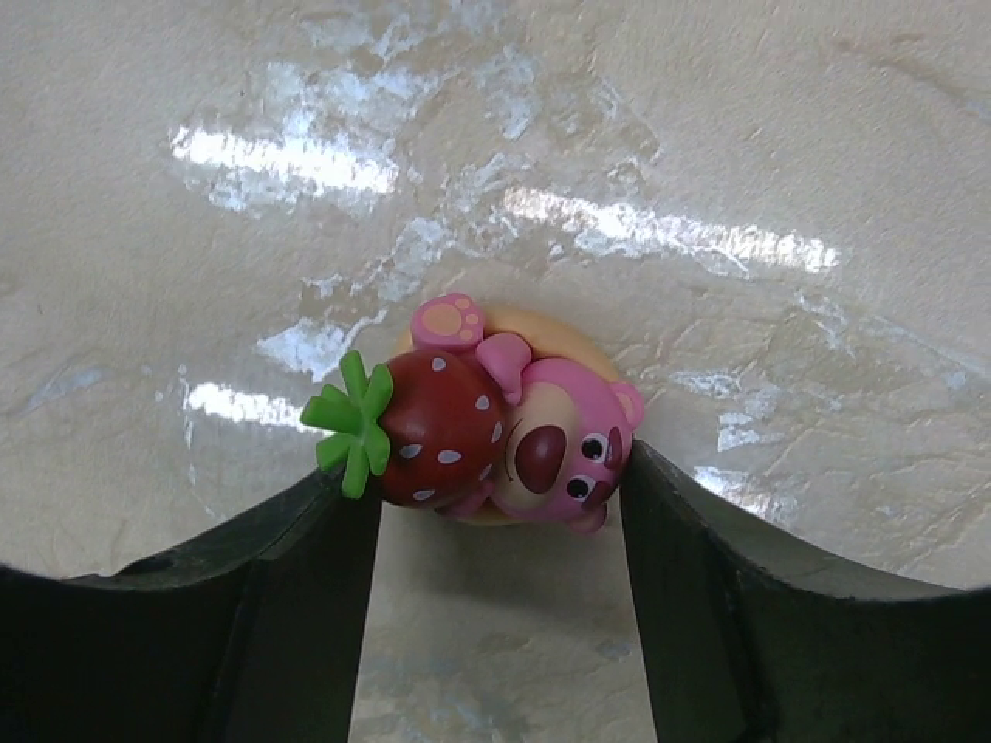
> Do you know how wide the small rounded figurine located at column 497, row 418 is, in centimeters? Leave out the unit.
6.3
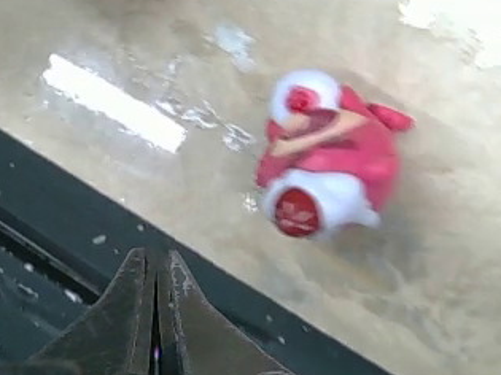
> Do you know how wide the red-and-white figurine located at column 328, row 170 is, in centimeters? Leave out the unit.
3.7
